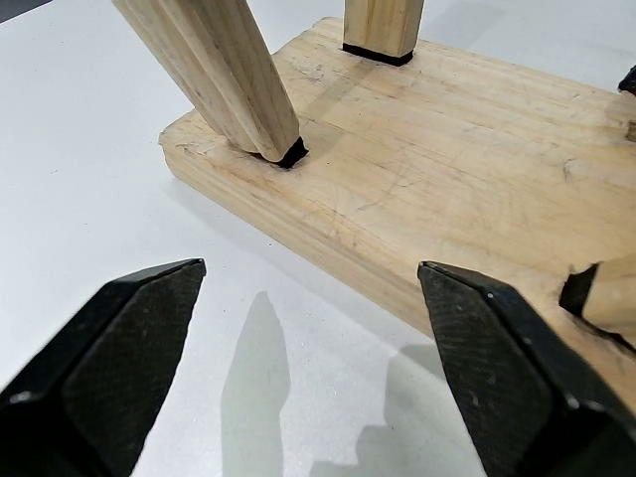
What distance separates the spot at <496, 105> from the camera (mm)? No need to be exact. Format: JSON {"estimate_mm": 147}
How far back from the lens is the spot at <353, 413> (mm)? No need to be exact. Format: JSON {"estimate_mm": 102}
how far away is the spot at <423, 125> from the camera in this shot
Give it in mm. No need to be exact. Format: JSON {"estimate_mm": 141}
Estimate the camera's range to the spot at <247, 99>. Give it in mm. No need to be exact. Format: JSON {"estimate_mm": 98}
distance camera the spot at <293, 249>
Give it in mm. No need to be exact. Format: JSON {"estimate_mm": 137}
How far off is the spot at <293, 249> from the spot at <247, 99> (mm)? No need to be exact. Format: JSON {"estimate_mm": 63}
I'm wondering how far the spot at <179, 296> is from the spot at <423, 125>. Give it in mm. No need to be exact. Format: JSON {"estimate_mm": 128}
